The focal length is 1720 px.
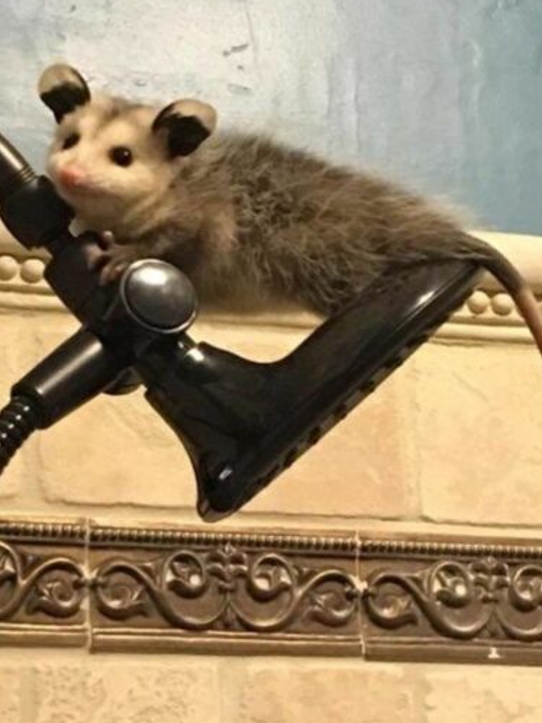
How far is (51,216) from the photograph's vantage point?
28.4 inches

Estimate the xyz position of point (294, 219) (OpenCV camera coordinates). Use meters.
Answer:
(0.01, -0.07, 0.84)

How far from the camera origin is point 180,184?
0.90 meters

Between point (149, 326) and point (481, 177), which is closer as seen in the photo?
point (149, 326)

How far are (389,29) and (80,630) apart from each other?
0.66 m

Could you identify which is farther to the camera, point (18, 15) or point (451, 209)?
point (18, 15)

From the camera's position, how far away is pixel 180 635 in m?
1.26

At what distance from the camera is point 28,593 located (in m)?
1.23

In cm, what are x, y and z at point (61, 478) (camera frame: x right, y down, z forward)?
(-15, 9, 128)

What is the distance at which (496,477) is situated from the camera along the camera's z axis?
1.38 meters

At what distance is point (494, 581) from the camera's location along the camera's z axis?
52.9 inches

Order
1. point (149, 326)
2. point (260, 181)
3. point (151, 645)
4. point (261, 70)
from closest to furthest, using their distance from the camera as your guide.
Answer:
point (149, 326), point (260, 181), point (151, 645), point (261, 70)

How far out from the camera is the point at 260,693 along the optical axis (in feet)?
4.13

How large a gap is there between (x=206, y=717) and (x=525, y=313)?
502 millimetres

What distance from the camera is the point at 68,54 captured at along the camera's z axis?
4.82ft

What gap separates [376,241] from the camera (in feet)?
2.68

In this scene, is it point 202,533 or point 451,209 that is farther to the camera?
point 202,533

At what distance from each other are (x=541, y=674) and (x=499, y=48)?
598mm

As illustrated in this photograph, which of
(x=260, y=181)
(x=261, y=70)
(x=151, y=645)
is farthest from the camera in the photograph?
(x=261, y=70)

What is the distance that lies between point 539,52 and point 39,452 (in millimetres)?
648

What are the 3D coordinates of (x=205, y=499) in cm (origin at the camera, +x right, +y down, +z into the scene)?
(-3, 6, 71)

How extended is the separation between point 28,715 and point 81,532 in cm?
13

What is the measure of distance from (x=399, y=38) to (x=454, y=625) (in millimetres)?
562
